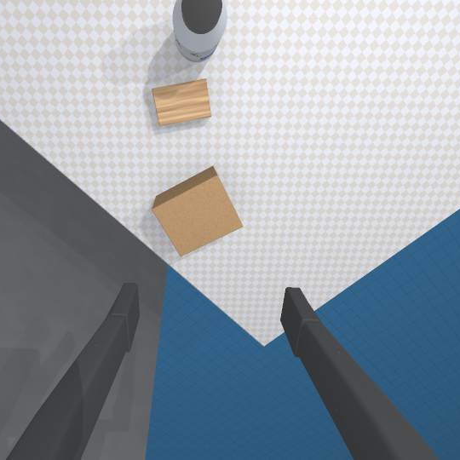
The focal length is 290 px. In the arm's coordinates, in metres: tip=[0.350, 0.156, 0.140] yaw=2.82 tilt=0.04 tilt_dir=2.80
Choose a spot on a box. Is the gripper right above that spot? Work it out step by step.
Box: at (196, 211)
Spot straight below the gripper: (197, 204)
Error right in the picture ≈ -0.002 m
Error up in the picture ≈ -0.008 m
Picture right, in the arm's axes = (cos(yaw), sin(yaw)) = (cos(2.82), sin(2.82)) = (-0.949, 0.316)
Picture up, in the arm's axes = (-sin(yaw), cos(yaw)) = (-0.316, -0.949)
Move = error right × picture right + error up × picture up = -0.002 × (-0.949, 0.316) + (-0.008) × (-0.316, -0.949) = (0.004, 0.007) m
Target = tip + move = (0.350, 0.156) + (0.004, 0.007) = (0.354, 0.163) m
Length of the move = √(0.004² + 0.007²) = 0.008 m
Lined up (within 0.02 m)? 0.008 < 0.02, so yes
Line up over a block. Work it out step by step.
Block: at (181, 102)
Spot straight below the gripper: (197, 204)
Error right in the picture ≈ -0.019 m
Error up in the picture ≈ 0.103 m
Picture right, in the arm's axes = (cos(yaw), sin(yaw)) = (cos(2.82), sin(2.82)) = (-0.949, 0.316)
Picture up, in the arm's axes = (-sin(yaw), cos(yaw)) = (-0.316, -0.949)
Move = error right × picture right + error up × picture up = -0.019 × (-0.949, 0.316) + 0.103 × (-0.316, -0.949) = (-0.015, -0.104) m
Target = tip + move = (0.350, 0.156) + (-0.015, -0.104) = (0.335, 0.052) m
Length of the move = √((-0.015)² + (-0.104)²) = 0.105 m
Lined up before moving (within 0.02 m)? 0.105 ≥ 0.02, so no
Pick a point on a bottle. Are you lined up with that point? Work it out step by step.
Bottle: at (198, 27)
Spot straight below the gripper: (197, 204)
Error right in the picture ≈ -0.005 m
Error up in the picture ≈ 0.153 m
Picture right, in the arm's axes = (cos(yaw), sin(yaw)) = (cos(2.82), sin(2.82)) = (-0.949, 0.316)
Picture up, in the arm's axes = (-sin(yaw), cos(yaw)) = (-0.316, -0.949)
Move = error right × picture right + error up × picture up = -0.005 × (-0.949, 0.316) + 0.153 × (-0.316, -0.949) = (-0.044, -0.147) m
Target = tip + move = (0.350, 0.156) + (-0.044, -0.147) = (0.306, 0.009) m
Length of the move = √((-0.044)² + (-0.147)²) = 0.153 m
Lined up (within 0.02 m)? 0.153 ≥ 0.02, so no
